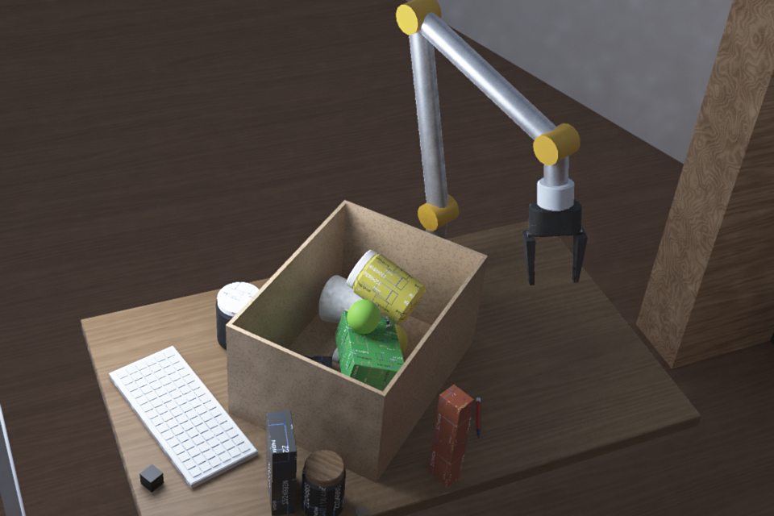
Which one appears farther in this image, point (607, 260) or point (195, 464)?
point (607, 260)

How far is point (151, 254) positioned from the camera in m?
3.755

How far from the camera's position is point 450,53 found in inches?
79.97

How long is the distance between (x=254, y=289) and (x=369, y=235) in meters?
0.244

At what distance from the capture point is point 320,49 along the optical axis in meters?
4.806

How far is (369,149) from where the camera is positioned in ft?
14.065

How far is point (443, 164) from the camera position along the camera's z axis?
7.249ft

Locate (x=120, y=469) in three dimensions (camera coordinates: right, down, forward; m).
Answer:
(-0.723, 0.575, 3.088)

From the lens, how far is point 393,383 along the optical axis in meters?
1.818

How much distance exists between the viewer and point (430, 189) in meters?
2.227

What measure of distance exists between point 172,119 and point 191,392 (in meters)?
2.471

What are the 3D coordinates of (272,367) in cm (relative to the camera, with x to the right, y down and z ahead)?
(-19.0, 18.2, 189.3)

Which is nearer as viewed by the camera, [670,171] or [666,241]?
[666,241]

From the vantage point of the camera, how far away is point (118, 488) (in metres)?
3.041

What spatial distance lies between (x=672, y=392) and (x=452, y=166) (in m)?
2.197

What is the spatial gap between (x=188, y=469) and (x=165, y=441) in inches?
2.97
